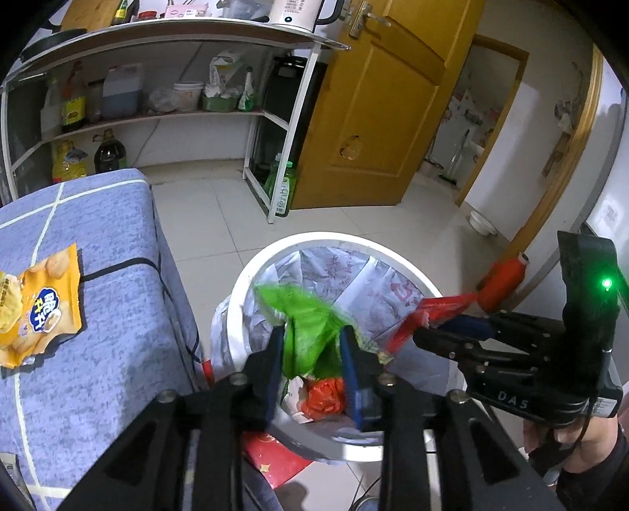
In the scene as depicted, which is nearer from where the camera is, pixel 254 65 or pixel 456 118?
pixel 254 65

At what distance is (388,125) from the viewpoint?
3.074 feet

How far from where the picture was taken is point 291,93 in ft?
2.564

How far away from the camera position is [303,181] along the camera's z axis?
96.5cm

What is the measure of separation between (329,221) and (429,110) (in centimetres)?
82.7

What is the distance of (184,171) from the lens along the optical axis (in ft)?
3.266

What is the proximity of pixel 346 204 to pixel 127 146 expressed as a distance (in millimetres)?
1110

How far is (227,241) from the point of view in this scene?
81.6 cm

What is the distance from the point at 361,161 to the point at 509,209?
1.672 meters

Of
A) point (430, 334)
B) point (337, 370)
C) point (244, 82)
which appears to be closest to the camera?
point (337, 370)

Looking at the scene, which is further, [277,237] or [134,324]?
[277,237]

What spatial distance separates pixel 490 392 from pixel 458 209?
2373 mm

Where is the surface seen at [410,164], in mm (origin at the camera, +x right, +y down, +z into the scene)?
(578, -606, 1223)

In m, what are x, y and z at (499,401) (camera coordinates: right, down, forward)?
(0.097, 0.068, 0.082)

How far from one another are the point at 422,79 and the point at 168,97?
3.588 ft

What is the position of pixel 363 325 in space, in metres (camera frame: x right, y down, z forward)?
(0.073, 0.079, 0.325)

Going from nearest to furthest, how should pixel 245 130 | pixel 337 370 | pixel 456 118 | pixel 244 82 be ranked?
pixel 337 370 → pixel 244 82 → pixel 245 130 → pixel 456 118

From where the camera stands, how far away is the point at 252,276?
206 millimetres

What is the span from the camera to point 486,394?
0.296ft

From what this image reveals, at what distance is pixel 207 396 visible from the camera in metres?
0.071

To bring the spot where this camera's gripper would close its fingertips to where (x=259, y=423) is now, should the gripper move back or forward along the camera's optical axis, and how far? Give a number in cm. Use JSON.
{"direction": "back", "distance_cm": 6.8}

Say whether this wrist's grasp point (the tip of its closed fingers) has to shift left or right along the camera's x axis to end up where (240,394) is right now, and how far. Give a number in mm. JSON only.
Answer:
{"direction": "left", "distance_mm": 23}

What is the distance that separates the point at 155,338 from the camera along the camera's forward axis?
0.124 m

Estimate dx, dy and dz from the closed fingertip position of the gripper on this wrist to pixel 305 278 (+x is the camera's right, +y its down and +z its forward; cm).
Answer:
(-0.6, -2.4, 16.1)

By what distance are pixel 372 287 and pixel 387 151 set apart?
1.016 meters

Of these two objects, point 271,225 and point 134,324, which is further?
point 271,225

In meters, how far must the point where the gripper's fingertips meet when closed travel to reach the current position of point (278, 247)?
0.128
